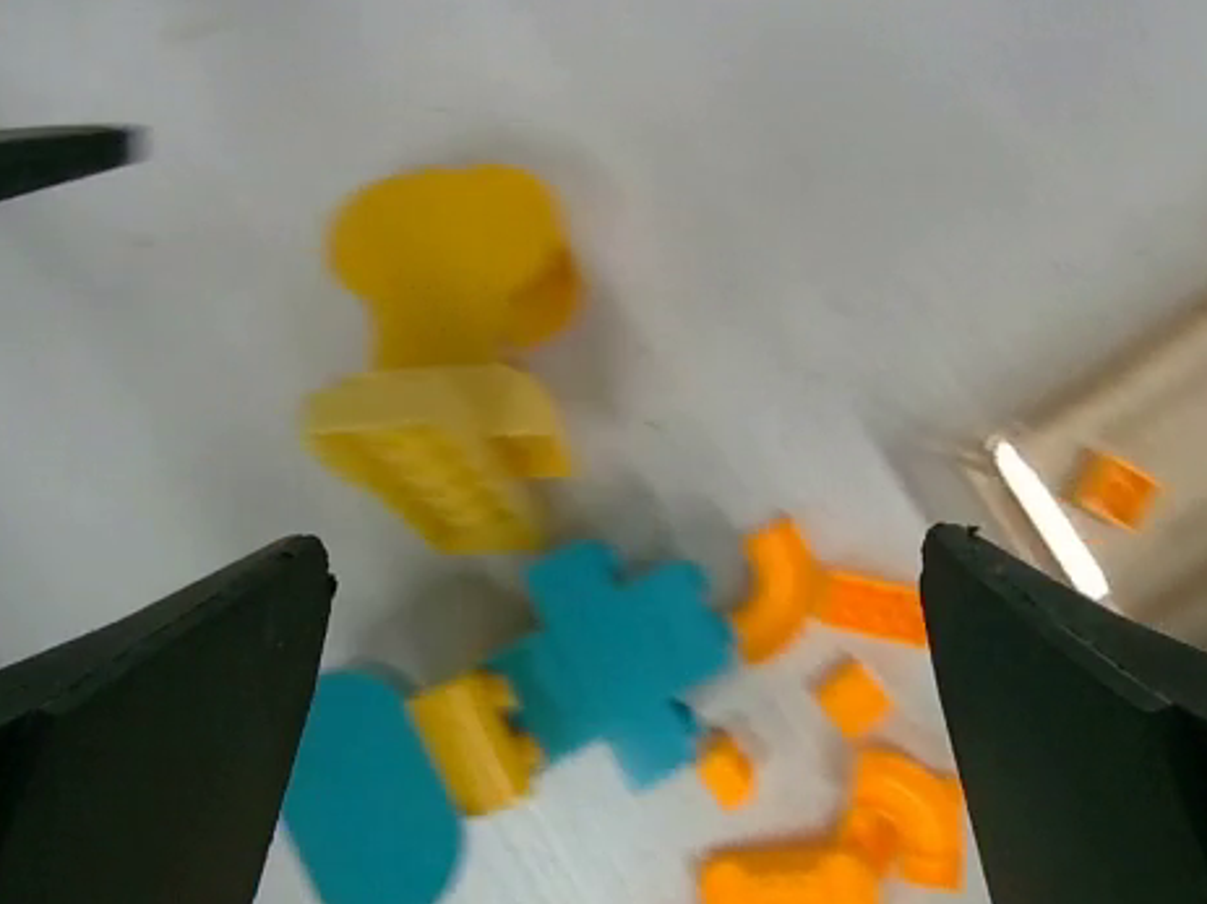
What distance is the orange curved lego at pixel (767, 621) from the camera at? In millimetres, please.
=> ~284 millimetres
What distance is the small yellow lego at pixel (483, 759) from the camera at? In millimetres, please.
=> ~241 millimetres
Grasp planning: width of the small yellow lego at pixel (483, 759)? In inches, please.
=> ~0.8 inches
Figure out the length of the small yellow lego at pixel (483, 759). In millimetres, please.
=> ~31 millimetres
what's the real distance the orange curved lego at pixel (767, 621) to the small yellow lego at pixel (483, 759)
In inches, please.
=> ~3.4 inches
